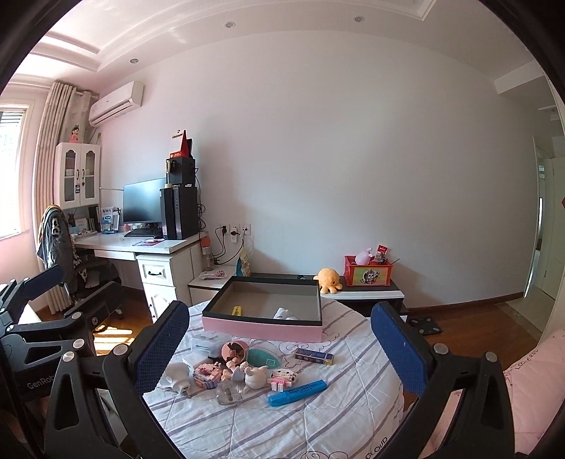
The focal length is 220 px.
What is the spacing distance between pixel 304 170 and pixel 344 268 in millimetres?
805

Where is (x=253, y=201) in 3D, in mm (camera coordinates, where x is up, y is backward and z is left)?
(308, -1615, 188)

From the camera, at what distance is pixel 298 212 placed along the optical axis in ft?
5.221

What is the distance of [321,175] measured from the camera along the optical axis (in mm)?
1518

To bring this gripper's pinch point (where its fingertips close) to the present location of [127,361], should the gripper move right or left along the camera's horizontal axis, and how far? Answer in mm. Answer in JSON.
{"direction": "left", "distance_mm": 57}

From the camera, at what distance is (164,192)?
1.314 metres

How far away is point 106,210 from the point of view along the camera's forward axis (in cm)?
180.7

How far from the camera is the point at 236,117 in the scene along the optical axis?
1.503 metres

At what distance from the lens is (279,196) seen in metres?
1.586

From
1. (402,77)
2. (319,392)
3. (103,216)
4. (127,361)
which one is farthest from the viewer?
(103,216)

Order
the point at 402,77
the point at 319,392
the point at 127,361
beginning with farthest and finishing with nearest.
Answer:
1. the point at 402,77
2. the point at 319,392
3. the point at 127,361

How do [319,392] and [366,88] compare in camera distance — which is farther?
[366,88]

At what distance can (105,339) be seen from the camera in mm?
1200

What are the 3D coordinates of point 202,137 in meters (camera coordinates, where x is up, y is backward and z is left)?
(0.858, -1.562, 0.618)

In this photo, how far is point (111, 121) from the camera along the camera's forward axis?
163.0 cm

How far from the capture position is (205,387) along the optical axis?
0.303 m

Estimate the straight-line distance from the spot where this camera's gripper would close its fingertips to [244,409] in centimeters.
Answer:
27.2

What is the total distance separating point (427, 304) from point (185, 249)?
2074 millimetres

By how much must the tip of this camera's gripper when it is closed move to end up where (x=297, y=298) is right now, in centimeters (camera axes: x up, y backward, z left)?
(-13.5, -52.2, -5.6)

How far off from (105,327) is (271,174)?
193.7cm

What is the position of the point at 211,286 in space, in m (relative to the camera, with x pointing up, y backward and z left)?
(-0.294, -1.373, 0.442)

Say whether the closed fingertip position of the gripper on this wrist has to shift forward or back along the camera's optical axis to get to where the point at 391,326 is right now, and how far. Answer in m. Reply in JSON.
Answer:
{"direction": "back", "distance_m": 0.045}

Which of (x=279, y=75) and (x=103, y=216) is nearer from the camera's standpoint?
(x=279, y=75)

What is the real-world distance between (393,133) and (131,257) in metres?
2.135

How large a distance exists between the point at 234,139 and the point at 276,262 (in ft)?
3.340

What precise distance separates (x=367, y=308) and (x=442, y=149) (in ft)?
4.795

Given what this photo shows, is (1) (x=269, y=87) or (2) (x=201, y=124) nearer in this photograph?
(1) (x=269, y=87)
